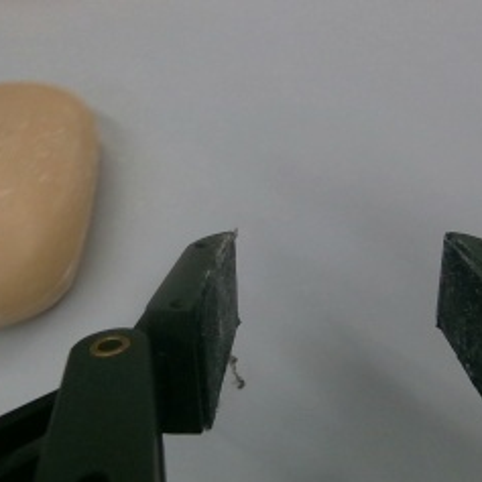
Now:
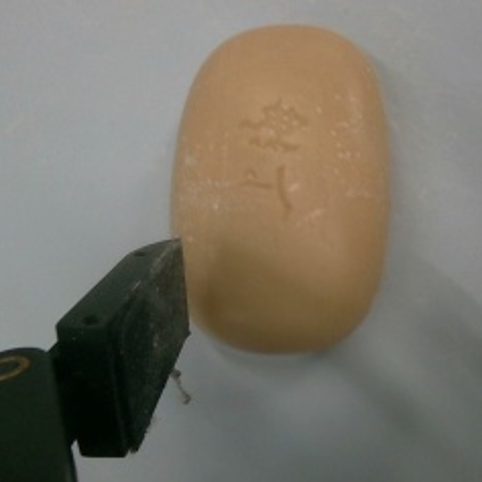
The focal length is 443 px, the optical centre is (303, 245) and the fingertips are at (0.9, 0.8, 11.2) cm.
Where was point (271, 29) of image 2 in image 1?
[3, 83]
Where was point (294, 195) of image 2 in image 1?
out of view
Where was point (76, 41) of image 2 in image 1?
out of view
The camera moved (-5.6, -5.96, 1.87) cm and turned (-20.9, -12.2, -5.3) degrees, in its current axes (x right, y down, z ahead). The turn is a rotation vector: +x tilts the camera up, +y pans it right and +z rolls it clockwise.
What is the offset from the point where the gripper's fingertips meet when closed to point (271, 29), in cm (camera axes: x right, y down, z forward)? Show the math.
Match in image 1: (3, 83)
Lens distortion: small
Without the rotation = (3, 83) rotated by (20.9, 12.2, 5.3) degrees = (99, -131)
Disparity in x = 99 - 271 = -172 px
Pixels from centre = 99 - 303 = -204 px
Depth = (focal length * move right - pixels from centre * move ahead) / disparity = (443 * (-5.6) - (-204) * 1.87) / (-172) = (-2480.8 - (-381.48)) / (-172) = -2099.32 / (-172) = 12.2 cm
Right of the camera = (x - centre x) * depth / focal length = (271 - 303) * 12.2 / 443 = -0.9 cm
Down from the camera = (y - centre y) * depth / focal length = (29 - 245) * 12.2 / 443 = -5.9 cm
Offset = (right, down, depth) - fingertips = (-0.9, -5.9, 12.2) - (0.9, 0.8, 11.2) = (-1.8, -6.7, 1.0) cm
Between the fingers? no
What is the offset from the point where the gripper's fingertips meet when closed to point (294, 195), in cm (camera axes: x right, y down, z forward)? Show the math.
Match in image 1: out of view, so can't triangulate
Depth: about 10.5 cm
Right of the camera = (x - centre x) * depth / focal length = (294 - 303) * 10.5 / 443 = -0.2 cm
Down from the camera = (y - centre y) * depth / focal length = (195 - 245) * 10.5 / 443 = -1.2 cm
Offset = (right, down, depth) - fingertips = (-0.2, -1.2, 10.5) - (0.9, 0.8, 11.2) = (-1.1, -2.0, -0.7) cm
Between the fingers? no
